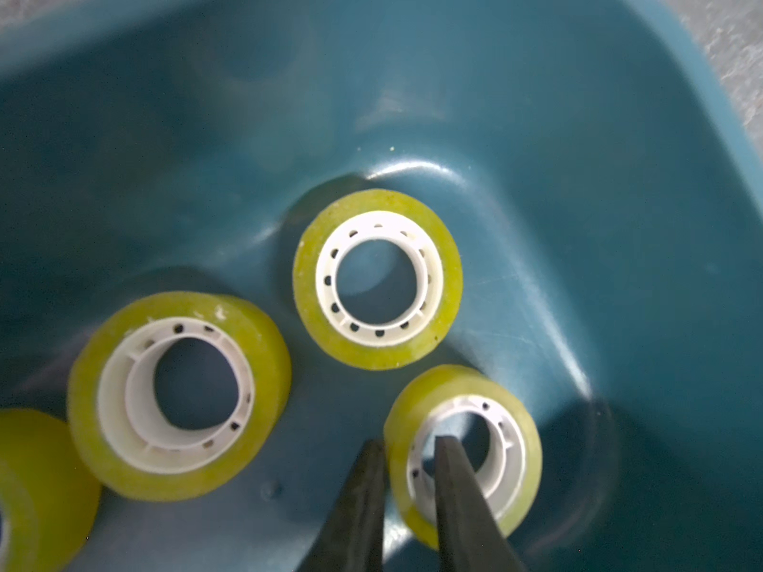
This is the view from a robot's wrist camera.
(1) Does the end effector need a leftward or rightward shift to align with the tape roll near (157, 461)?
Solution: Left.
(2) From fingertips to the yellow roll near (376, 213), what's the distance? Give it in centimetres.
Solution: 6.8 centimetres.
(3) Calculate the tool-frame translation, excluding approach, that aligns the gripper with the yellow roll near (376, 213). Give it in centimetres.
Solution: 0.8 centimetres to the left, 6.2 centimetres up.
